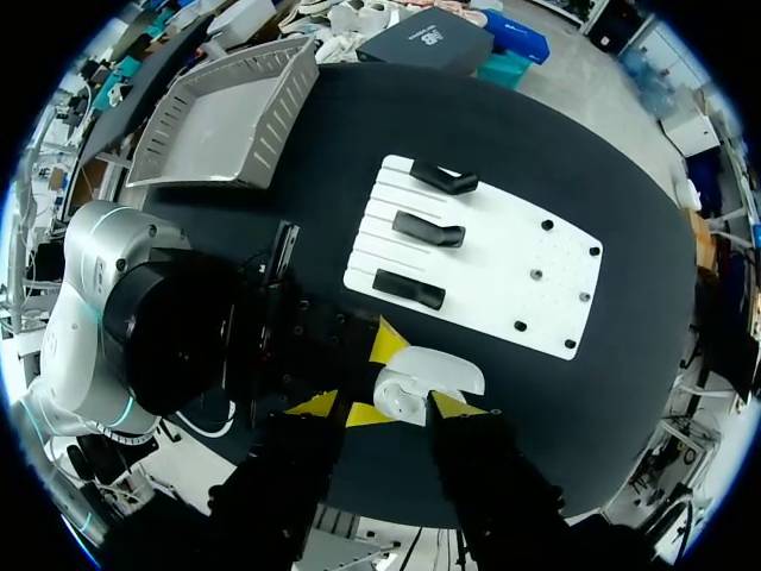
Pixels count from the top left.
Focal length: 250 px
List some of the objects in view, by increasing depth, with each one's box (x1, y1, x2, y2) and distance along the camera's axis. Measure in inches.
black plastic handle: [410, 159, 479, 196], 9.0 in
black plastic handle: [372, 269, 446, 310], 9.1 in
black plastic handle: [392, 211, 465, 247], 9.2 in
white plastic board: [344, 156, 603, 360], 9.8 in

